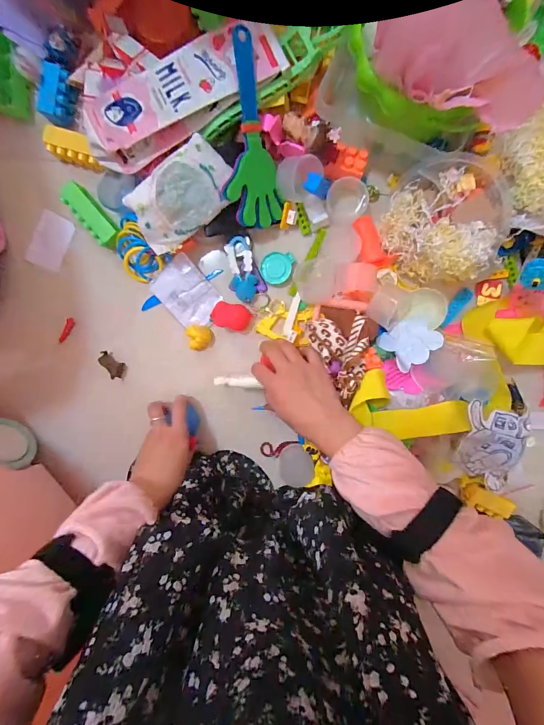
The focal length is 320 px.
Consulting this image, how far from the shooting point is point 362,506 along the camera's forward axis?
301mm

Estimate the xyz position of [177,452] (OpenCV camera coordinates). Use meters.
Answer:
(-0.119, 0.113, 0.402)

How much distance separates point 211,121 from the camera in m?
0.369

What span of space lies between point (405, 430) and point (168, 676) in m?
0.331

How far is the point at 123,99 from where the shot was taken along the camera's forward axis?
356mm

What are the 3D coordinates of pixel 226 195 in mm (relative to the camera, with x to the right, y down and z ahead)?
(-54, -197, 378)

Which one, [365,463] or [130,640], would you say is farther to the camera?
[365,463]

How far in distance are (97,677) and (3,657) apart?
0.210 ft

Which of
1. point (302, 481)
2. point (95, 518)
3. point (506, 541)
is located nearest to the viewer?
point (506, 541)

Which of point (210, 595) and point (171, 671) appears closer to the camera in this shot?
point (171, 671)

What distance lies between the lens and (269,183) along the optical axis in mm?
389

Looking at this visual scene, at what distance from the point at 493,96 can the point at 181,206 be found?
1.025ft

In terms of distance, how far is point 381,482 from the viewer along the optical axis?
0.975 feet

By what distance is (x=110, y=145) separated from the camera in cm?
35.1

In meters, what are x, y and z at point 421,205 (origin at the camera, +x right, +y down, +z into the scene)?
(0.165, -0.173, 0.354)

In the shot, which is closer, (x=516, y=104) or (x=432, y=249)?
(x=516, y=104)

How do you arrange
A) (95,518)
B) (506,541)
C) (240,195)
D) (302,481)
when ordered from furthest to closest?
(302,481) > (240,195) > (95,518) > (506,541)

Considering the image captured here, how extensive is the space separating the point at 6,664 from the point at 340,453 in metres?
0.282

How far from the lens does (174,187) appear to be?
368mm

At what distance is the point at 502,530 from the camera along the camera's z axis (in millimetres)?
265

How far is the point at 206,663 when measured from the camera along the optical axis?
0.222 meters

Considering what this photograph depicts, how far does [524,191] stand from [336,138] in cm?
21.5

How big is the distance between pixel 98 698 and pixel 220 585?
0.104 metres
